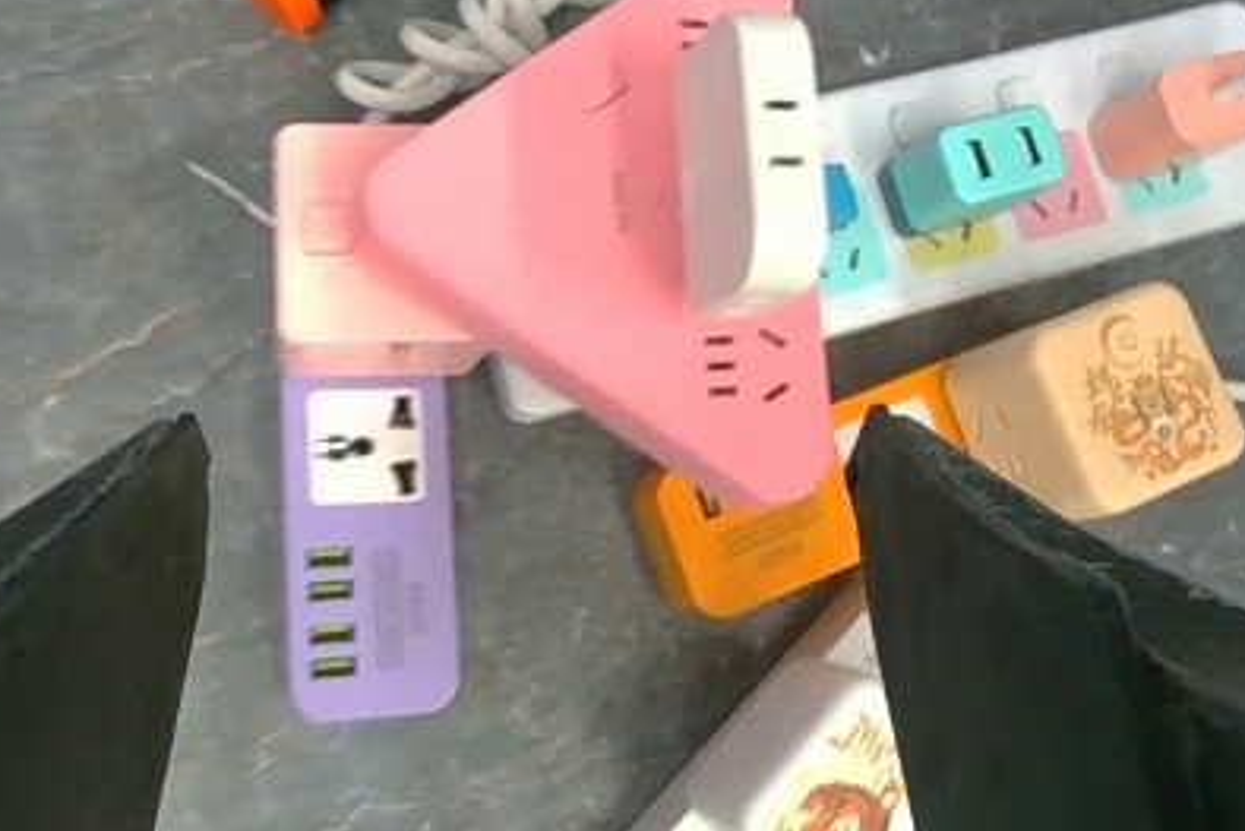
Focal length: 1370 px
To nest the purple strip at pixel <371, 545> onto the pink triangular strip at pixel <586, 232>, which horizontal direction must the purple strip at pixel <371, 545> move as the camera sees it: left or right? right
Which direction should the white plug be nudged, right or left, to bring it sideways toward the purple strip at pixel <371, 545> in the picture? left
